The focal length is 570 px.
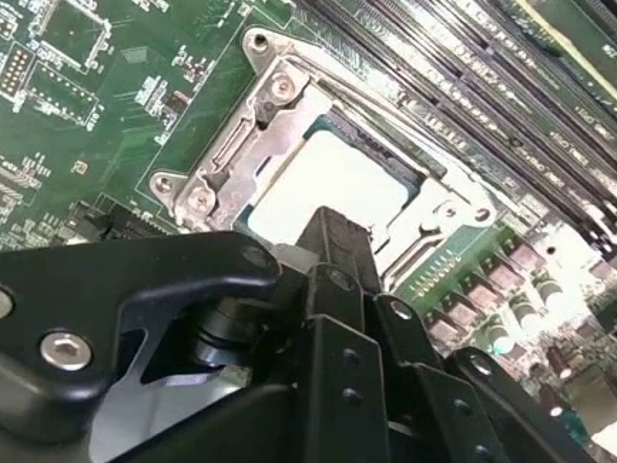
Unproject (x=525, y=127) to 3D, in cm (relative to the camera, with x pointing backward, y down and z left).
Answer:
(-18.2, -3.3, -6.8)

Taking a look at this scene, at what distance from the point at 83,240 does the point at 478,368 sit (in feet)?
0.432

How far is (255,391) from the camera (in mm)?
84

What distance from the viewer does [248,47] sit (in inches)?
6.70

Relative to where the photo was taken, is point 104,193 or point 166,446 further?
point 104,193

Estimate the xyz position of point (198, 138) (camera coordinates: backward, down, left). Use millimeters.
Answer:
(-185, -30, 36)

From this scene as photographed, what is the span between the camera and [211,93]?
0.178m

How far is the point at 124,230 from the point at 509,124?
0.132 m

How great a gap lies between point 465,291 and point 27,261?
0.167 meters

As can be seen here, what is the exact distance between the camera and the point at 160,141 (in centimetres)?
18.5

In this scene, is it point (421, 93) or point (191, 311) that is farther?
point (421, 93)

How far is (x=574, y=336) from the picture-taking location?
0.230 meters

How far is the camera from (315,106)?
0.570ft

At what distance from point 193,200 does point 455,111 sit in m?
0.089

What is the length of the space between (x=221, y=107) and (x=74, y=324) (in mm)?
118

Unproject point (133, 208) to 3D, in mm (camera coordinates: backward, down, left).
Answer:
(-197, -8, 61)

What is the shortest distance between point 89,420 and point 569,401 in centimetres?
22.3

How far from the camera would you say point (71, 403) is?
65 mm

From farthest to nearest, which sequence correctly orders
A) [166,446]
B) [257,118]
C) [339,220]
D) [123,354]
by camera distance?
[257,118] > [339,220] > [123,354] > [166,446]

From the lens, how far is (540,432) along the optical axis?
3.98 inches

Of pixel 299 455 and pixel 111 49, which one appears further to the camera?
pixel 111 49

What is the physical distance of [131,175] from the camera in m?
0.191

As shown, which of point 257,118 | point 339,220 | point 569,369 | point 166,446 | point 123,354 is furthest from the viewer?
point 569,369
